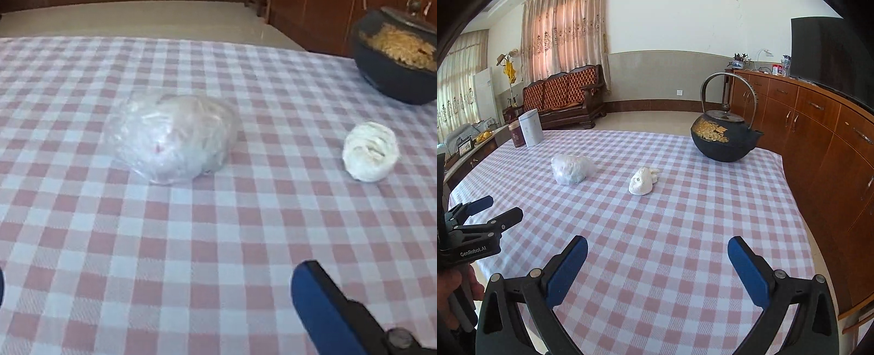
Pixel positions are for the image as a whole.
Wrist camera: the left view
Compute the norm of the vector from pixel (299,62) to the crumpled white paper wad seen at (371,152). 223 millimeters
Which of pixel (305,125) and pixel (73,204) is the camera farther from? pixel (305,125)
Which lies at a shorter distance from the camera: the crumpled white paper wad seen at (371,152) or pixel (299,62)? the crumpled white paper wad seen at (371,152)
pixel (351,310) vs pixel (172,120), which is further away pixel (172,120)
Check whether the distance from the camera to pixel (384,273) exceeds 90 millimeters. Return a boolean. true
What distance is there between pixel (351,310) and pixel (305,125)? 245 millimeters
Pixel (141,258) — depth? 183 millimeters
